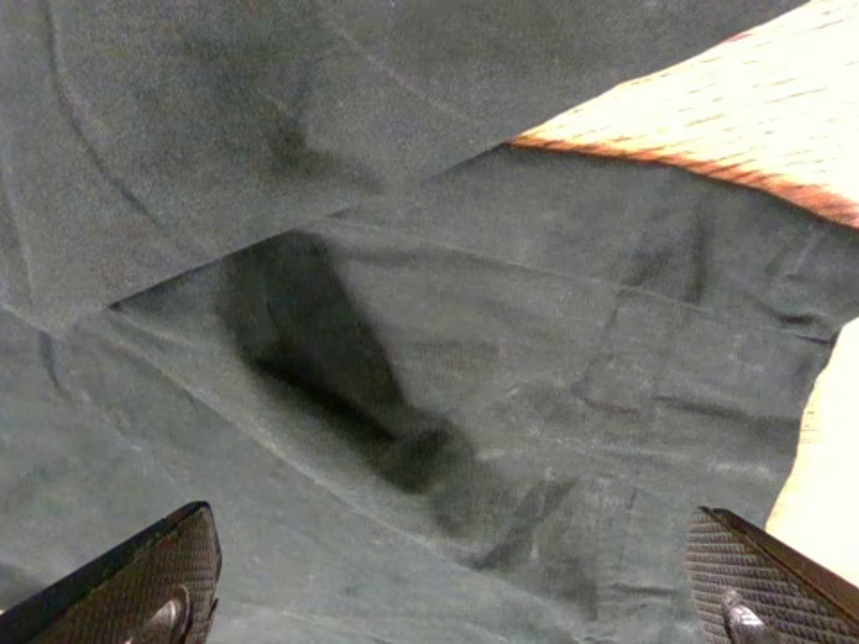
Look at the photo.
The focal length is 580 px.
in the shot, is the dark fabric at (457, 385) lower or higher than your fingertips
higher

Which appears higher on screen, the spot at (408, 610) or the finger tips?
the finger tips

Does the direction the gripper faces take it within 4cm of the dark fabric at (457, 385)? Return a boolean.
true

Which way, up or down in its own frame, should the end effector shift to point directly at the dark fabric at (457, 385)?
down

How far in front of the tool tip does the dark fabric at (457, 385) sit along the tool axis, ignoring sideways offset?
approximately 8.7cm

